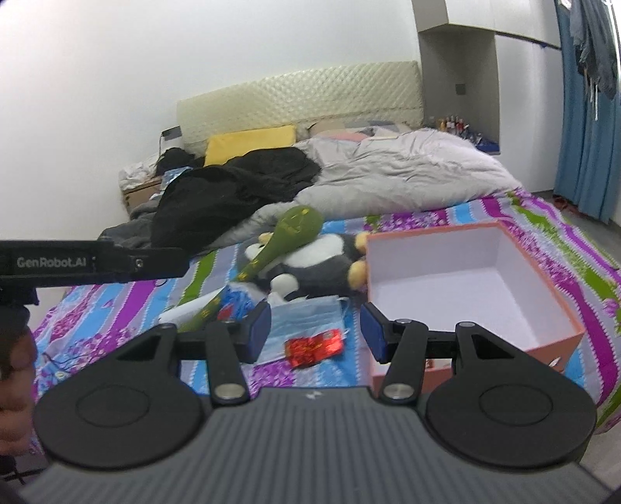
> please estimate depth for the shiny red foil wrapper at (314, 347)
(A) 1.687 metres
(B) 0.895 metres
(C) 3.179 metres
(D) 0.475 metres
D
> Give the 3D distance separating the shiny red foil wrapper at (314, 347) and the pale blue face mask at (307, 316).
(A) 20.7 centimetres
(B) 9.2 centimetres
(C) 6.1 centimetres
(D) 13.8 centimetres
C
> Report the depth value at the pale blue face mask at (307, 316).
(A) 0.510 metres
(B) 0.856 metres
A
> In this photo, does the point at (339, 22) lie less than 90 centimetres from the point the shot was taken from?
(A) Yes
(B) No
B
